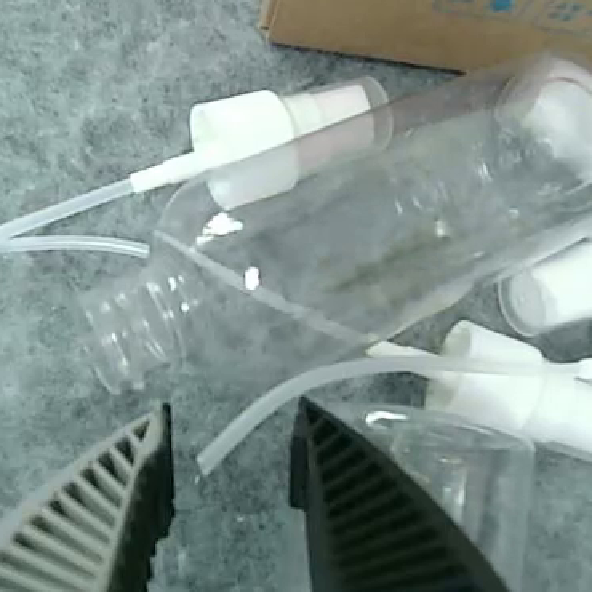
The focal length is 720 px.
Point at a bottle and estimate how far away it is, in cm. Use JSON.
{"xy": [319, 245], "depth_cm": 16.0}
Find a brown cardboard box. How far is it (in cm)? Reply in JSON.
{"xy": [447, 13], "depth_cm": 17.5}
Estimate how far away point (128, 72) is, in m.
0.18
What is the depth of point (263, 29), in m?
0.19
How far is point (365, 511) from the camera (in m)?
0.11
